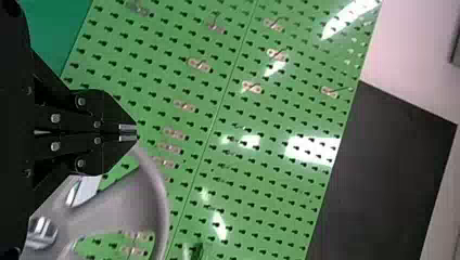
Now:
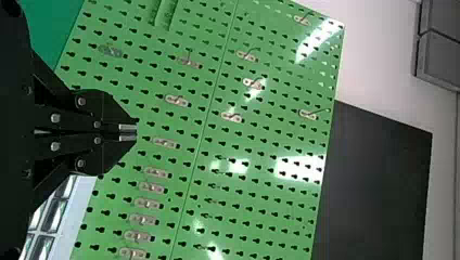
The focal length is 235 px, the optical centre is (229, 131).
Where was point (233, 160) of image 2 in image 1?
[249, 130]
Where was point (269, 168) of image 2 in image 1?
[283, 141]
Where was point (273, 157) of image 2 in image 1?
[289, 131]
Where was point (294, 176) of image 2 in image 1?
[307, 151]
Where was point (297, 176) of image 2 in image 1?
[310, 152]
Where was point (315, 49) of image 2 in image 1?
[346, 24]
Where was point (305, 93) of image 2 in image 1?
[329, 70]
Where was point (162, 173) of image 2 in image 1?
[179, 135]
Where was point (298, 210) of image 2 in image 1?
[307, 185]
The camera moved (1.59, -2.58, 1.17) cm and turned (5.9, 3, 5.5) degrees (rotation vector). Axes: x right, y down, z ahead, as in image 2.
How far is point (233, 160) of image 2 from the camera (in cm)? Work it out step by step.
Same point in image 1: (249, 130)
Lens distortion: small
Corrected for the turn = (249, 130) rotated by (-5.9, -3, -5.5) degrees = (238, 153)
Shift in y = 153 - 160 = -7 px, too small to triangulate
Estimated depth ≈ 84.6 cm
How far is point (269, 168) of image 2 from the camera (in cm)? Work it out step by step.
Same point in image 1: (283, 141)
Lens distortion: small
Corrected for the turn = (283, 141) rotated by (-5.9, -3, -5.5) degrees = (272, 161)
Shift in y = 161 - 168 = -7 px, too small to triangulate
Estimated depth ≈ 85.5 cm
